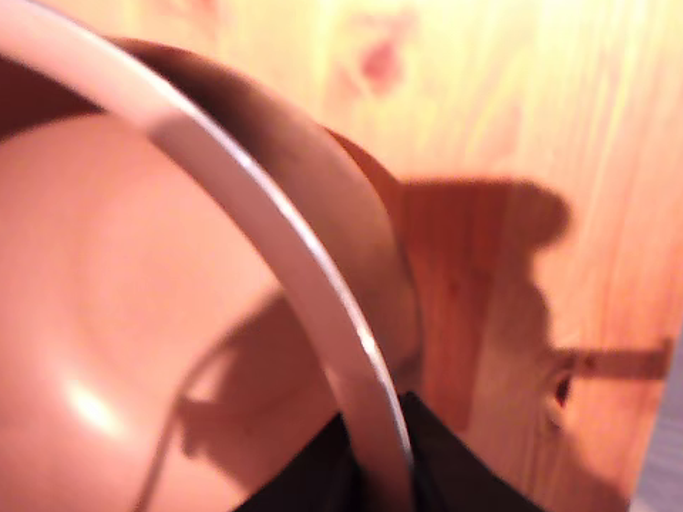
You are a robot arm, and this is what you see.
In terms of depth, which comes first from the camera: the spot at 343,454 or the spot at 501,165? the spot at 343,454
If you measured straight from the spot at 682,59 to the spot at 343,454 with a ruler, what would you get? 16.4 centimeters
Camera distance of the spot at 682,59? 19.3 centimeters
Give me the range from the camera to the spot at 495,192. 22.0 centimeters
